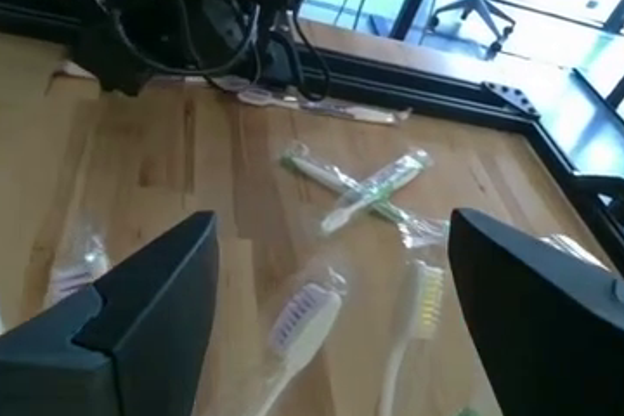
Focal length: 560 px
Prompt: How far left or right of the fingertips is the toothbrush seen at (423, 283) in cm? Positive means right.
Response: 4.1

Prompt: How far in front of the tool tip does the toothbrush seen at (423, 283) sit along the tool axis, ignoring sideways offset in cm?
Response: 9.0

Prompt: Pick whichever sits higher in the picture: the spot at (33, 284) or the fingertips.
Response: the fingertips

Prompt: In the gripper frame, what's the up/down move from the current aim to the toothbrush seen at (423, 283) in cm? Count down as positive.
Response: 7.7

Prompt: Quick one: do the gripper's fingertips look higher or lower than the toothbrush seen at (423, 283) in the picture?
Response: higher

